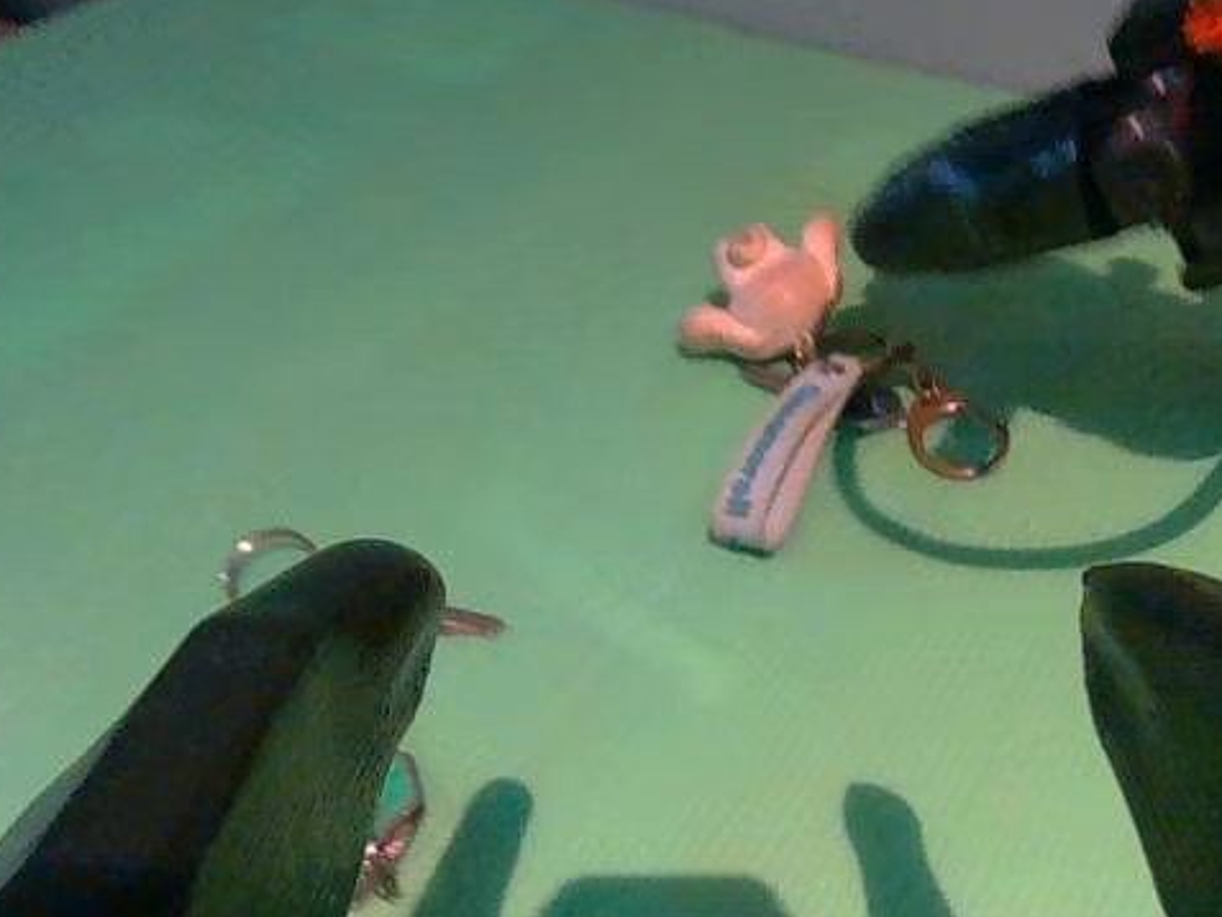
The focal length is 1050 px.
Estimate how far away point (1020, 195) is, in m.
0.20
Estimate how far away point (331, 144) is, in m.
0.37
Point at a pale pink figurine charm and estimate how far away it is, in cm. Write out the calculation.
Position in the image: (772, 293)
Edge pixels: (756, 224), (763, 360)
Size in pixels = √((763 - 756)² + (360 - 224)²) = 136 px
Physical size ≈ 3.7 cm
Distance = focal length × physical size / size in pixels = 1050 × 3.7 / 136 = 28.6 cm
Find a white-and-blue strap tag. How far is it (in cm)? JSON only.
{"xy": [777, 452], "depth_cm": 24.3}
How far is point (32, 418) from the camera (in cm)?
28.2
